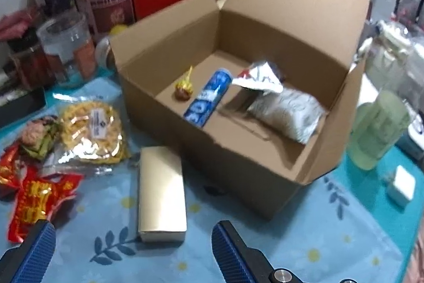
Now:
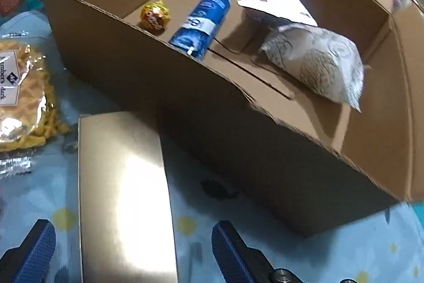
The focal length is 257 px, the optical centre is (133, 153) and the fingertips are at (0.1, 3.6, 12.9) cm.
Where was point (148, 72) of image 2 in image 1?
[174, 128]
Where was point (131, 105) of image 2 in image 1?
[166, 143]
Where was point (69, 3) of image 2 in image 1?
[137, 90]
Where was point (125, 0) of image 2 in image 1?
[166, 78]
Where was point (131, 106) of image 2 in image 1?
[166, 143]
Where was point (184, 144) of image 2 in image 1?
[195, 165]
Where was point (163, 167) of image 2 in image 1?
[182, 177]
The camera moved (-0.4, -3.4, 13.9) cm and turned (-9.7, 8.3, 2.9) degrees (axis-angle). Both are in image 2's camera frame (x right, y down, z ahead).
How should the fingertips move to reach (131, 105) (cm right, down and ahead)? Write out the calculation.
Match in image 1: (166, 143)
Lens distortion: small
Corrected for the turn = (166, 143) rotated by (9.7, -8.3, -2.9) degrees = (127, 98)
Parallax in y = 98 - 105 = -7 px, too small to triangulate
Depth ≈ 16.9 cm
Right of the camera = (x - centre x) · depth / focal length = (131 - 133) · 16.9 / 257 = -0.1 cm
Down from the camera = (y - centre y) · depth / focal length = (105 - 153) · 16.9 / 257 = -3.2 cm
From the fingertips = (right, down, depth) - fingertips = (-0.1, -3.2, 16.9) - (0.1, 3.6, 12.9) = (-0.2, -6.8, 4.0) cm
Between the fingers? no
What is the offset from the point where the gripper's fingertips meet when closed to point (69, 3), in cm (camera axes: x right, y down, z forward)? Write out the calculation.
Match in image 1: (137, 90)
Lens distortion: too large to triangulate
Depth ≈ 11.8 cm
Right of the camera ≈ -3.4 cm
Down from the camera ≈ -8.1 cm
From the fingertips = (right, down, depth) - fingertips = (-3.4, -8.1, 11.8) - (0.1, 3.6, 12.9) = (-3.5, -11.7, -1.1) cm
Between the fingers? no
